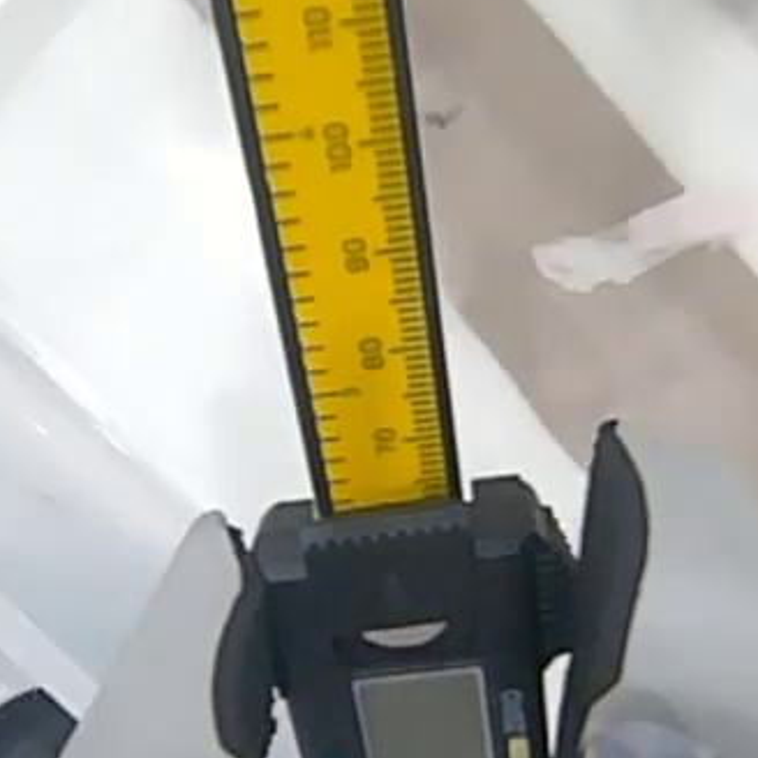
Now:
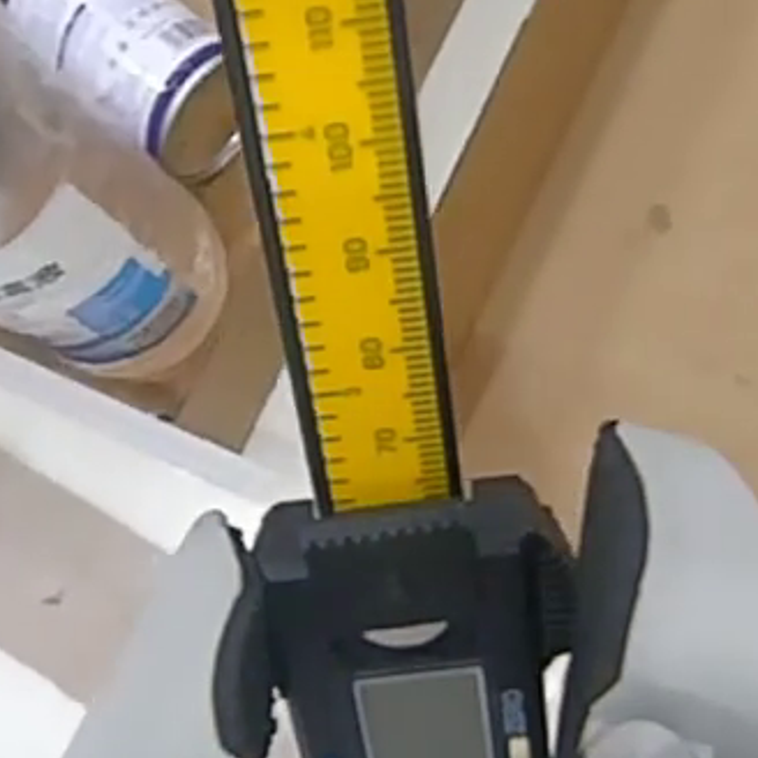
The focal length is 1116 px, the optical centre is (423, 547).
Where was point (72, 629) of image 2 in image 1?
[446, 167]
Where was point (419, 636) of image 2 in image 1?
moved
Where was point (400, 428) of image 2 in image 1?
moved
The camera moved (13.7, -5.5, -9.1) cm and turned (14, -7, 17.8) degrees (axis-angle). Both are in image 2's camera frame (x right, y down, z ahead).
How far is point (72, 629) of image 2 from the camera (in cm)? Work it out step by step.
Same point in image 1: (446, 167)
Lens distortion: small
Corrected for the turn = (446, 167) rotated by (-14, 7, -17.8) degrees = (506, 438)
Parallax in x = 506 − 72 = 434 px
Pixels from centre = 506 − 423 = 83 px
Depth = (focal length × move right − pixels from centre × move ahead) / parallax = (1116 × 13.7 − 83 × (-9.1)) / 434 = (15289.2 − (-755.3)) / 434 = 16044.5 / 434 = 37.0 cm
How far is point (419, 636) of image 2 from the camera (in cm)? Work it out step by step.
Same point in image 1: it moved, so can't triangulate
Estimated depth ≈ 11.7 cm
